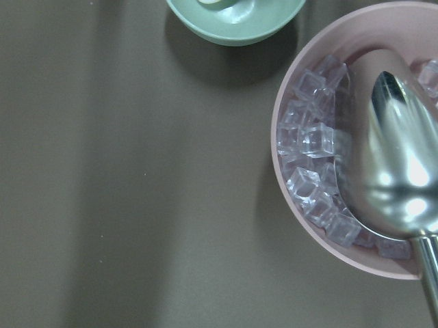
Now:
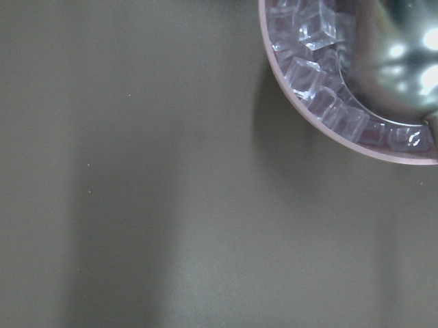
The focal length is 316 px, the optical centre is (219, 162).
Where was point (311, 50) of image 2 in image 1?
[312, 159]
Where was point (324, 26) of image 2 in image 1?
[324, 141]
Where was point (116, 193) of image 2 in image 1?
[125, 264]
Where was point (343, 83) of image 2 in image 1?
[338, 193]
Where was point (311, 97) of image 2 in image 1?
[310, 202]
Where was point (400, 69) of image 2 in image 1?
[387, 195]
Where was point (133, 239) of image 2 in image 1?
[138, 309]
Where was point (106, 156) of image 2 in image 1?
[119, 229]
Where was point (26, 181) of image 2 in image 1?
[42, 248]
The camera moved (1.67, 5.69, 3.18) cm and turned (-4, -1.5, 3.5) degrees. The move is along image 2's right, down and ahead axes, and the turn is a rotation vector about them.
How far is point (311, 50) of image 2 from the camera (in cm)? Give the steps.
Match in image 1: (312, 159)
Lens distortion: small
Corrected for the turn = (312, 159) rotated by (4, 1.5, -3.5) degrees = (320, 131)
Parallax in y = 131 - 50 = 81 px
Pixels from centre = 131 - 162 = -31 px
Depth = (focal length * move down - pixels from centre * move ahead) / parallax = (316 * 5.69 - (-31) * 3.18) / 81 = (1798.04 - (-98.58)) / 81 = 1896.62 / 81 = 23.4 cm
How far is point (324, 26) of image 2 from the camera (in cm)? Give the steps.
Match in image 1: (324, 141)
Lens distortion: small
Corrected for the turn = (324, 141) rotated by (4, 1.5, -3.5) degrees = (332, 112)
Parallax in y = 112 - 26 = 86 px
Pixels from centre = 112 - 162 = -50 px
Depth = (focal length * move down - pixels from centre * move ahead) / parallax = (316 * 5.69 - (-50) * 3.18) / 86 = (1798.04 - (-159)) / 86 = 1957.04 / 86 = 22.8 cm
